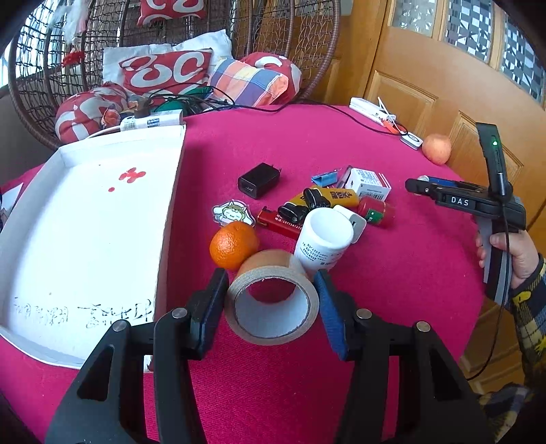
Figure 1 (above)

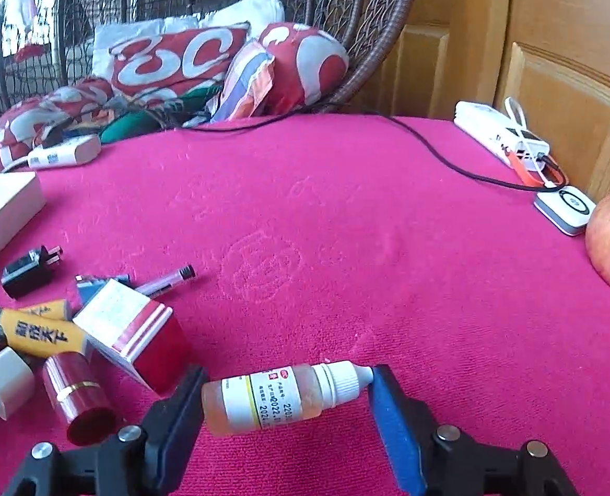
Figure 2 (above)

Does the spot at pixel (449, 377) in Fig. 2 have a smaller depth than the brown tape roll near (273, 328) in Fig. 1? no
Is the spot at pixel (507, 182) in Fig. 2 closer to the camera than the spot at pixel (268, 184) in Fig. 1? no
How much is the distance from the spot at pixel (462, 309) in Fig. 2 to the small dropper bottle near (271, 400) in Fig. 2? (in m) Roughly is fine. roughly 0.13 m
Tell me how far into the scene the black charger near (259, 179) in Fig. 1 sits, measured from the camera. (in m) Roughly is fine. roughly 0.23 m
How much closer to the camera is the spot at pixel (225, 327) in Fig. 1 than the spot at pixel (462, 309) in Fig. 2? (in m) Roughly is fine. 0.04 m
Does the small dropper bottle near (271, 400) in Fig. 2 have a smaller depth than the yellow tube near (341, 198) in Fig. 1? yes
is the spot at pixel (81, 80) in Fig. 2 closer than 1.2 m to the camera yes
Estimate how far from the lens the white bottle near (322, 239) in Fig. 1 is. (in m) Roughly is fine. roughly 0.13 m
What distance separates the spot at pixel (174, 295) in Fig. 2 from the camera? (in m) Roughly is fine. roughly 0.19 m
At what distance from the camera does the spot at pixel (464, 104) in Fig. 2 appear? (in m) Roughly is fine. roughly 0.41 m
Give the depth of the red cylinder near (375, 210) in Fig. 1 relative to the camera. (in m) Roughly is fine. roughly 0.22 m
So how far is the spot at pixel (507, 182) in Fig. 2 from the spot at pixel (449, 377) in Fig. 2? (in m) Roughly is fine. roughly 0.26 m
